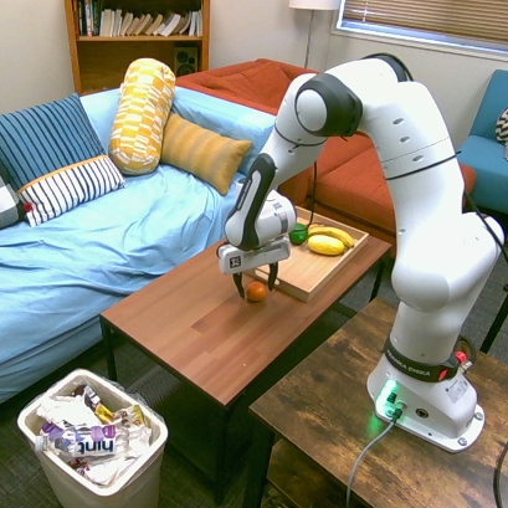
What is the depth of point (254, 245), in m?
1.120
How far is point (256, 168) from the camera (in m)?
1.030
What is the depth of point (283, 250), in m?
1.330
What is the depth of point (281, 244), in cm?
131.7
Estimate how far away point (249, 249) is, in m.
1.132
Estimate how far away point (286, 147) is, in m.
0.983
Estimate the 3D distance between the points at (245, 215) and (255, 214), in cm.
3.0
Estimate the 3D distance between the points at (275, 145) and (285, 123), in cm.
5.3
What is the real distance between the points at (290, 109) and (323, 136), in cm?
8.3
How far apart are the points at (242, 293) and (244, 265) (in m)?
0.096
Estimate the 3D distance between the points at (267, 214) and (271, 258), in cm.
22.7
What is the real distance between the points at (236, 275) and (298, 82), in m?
0.560
